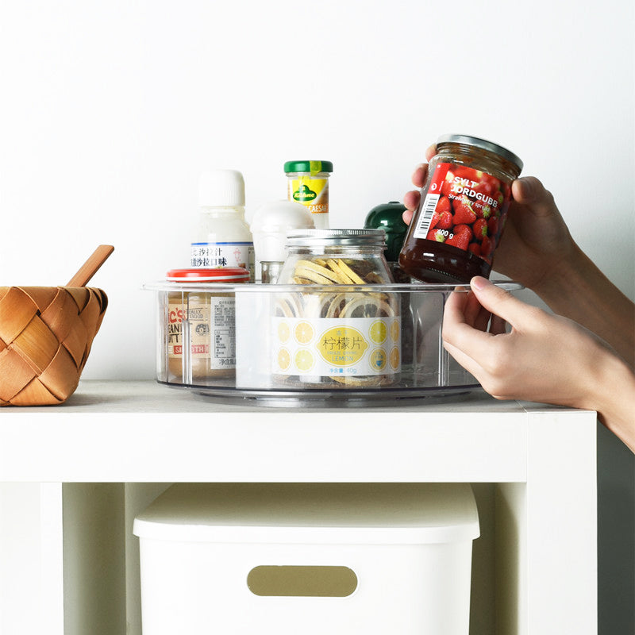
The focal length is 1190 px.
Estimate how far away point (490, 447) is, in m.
0.893
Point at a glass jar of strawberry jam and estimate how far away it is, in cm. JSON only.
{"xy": [459, 210], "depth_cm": 90.5}
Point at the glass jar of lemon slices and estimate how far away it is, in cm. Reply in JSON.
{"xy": [336, 312], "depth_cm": 90.7}
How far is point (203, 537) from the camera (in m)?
0.903
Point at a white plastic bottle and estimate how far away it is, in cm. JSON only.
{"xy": [222, 223], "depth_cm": 103.3}
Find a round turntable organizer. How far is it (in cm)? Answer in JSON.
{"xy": [290, 391], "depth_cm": 92.6}
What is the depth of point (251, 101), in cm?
119.4
